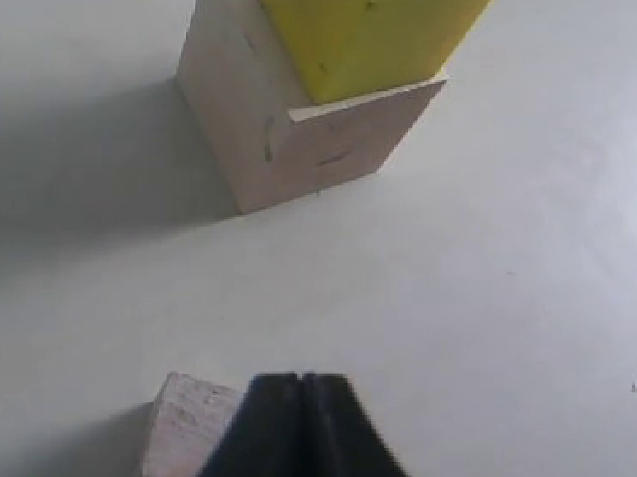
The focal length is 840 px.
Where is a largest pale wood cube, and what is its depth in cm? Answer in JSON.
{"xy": [286, 147], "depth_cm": 34.3}
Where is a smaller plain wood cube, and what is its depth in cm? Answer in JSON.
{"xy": [193, 409], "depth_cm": 30.0}
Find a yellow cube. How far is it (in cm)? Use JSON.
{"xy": [361, 33], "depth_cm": 29.3}
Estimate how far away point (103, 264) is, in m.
0.357
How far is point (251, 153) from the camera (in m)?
0.360
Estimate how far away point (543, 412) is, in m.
0.391
